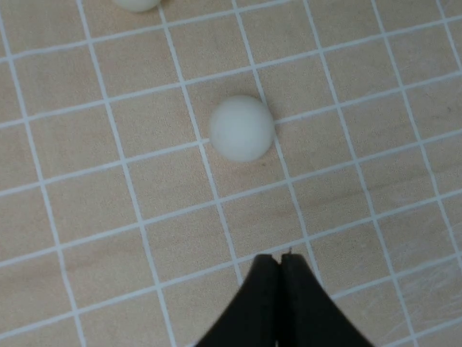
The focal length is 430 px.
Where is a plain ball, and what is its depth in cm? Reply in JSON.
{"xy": [242, 127], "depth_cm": 24.7}
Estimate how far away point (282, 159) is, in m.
0.282
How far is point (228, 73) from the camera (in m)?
0.285
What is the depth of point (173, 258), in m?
0.263
